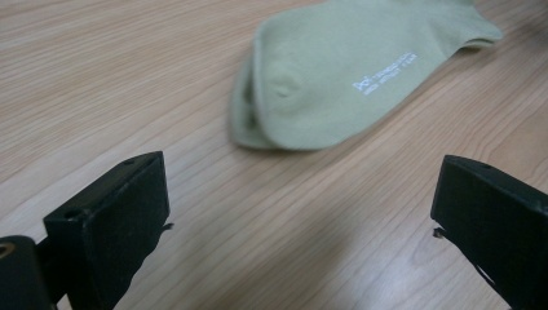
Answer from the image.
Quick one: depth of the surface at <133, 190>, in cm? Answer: It's about 7.1 centimeters away.
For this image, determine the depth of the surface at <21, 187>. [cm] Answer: Close to 11.6 centimeters.
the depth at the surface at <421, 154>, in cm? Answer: 14.7 centimeters.
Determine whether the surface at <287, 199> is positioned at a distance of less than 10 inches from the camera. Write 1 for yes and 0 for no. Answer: 1
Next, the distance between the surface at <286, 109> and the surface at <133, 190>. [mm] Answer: 90 millimeters
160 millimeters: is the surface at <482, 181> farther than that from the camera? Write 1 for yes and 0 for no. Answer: 0
